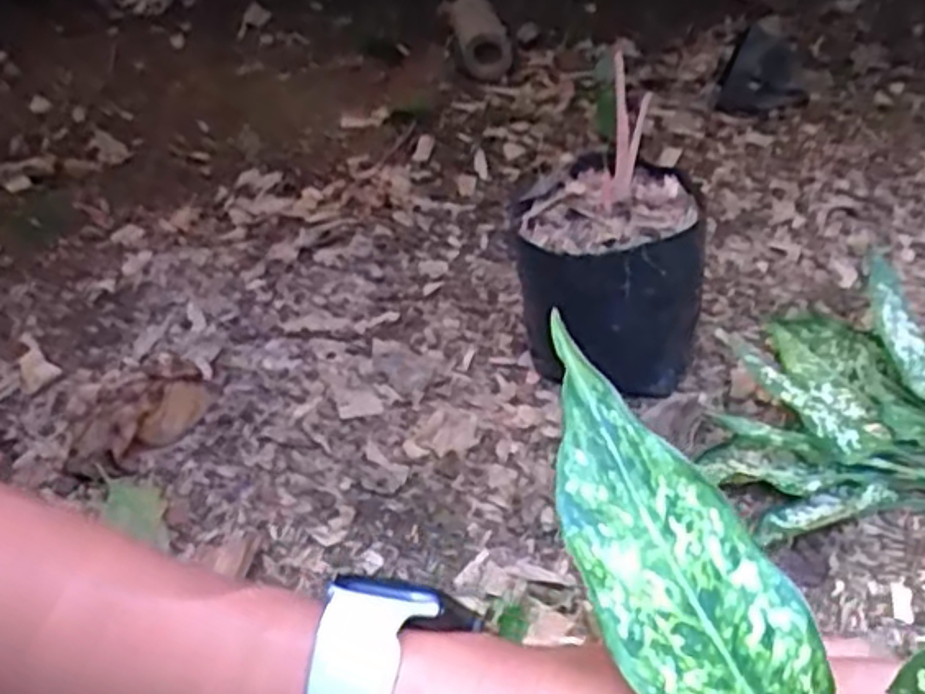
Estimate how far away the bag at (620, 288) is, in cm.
62.4
